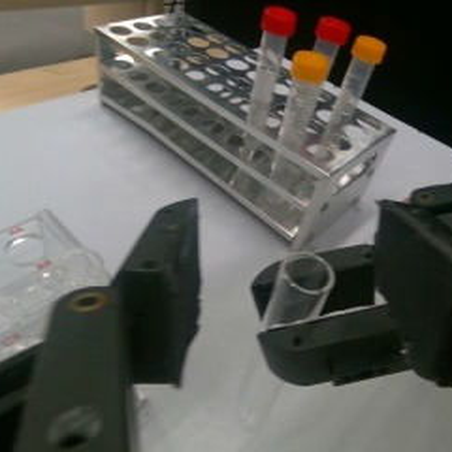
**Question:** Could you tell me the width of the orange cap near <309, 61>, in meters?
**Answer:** 0.022 meters

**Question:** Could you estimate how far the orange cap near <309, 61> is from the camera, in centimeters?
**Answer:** 23.3 centimeters

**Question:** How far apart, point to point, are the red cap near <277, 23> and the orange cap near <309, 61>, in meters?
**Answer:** 0.045 meters

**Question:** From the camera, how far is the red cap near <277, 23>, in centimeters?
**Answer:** 25.8 centimeters

